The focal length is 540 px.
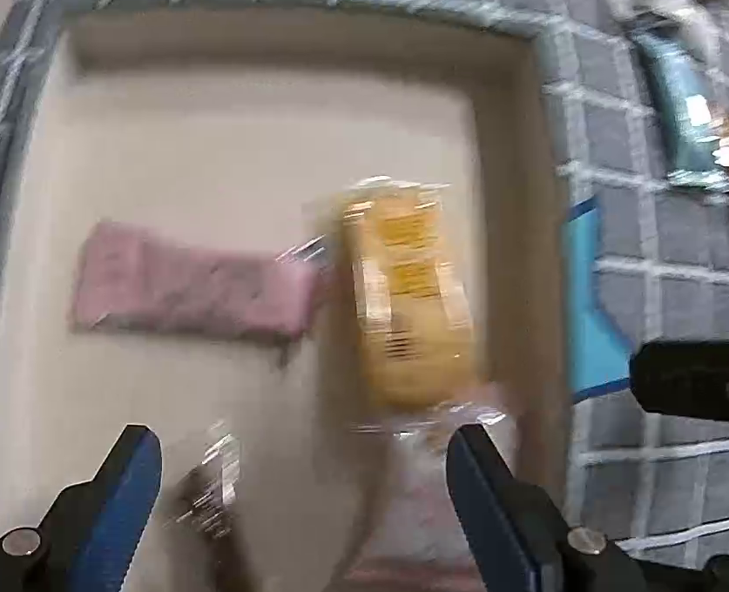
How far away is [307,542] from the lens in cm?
17.9

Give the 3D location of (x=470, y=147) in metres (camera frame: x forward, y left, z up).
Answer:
(0.215, -0.045, 0.061)

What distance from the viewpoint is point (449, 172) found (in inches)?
8.33

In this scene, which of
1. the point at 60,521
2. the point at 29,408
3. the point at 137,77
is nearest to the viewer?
the point at 60,521

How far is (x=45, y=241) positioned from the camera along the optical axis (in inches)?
7.14

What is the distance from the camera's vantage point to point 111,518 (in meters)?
0.079

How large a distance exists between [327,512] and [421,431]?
46mm

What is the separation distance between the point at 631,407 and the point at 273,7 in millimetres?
221

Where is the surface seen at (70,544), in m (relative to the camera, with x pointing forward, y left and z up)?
(0.067, 0.045, -0.039)

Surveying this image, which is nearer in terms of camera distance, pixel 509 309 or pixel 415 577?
pixel 415 577

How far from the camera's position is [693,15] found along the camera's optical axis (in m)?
0.260

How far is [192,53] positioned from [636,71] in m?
0.222

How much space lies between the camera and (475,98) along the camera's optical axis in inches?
8.64

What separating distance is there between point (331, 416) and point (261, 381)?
2.8cm

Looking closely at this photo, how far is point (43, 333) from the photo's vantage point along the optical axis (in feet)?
0.583

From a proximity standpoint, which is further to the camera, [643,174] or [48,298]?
[643,174]

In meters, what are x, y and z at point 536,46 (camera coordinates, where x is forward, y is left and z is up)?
(0.195, -0.073, 0.101)

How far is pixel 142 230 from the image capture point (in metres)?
0.190

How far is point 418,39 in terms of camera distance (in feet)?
0.666

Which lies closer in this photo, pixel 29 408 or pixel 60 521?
pixel 60 521

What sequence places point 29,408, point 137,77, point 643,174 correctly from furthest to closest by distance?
point 643,174 → point 137,77 → point 29,408

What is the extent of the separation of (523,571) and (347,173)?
0.163 m

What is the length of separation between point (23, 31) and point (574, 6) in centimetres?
28.2
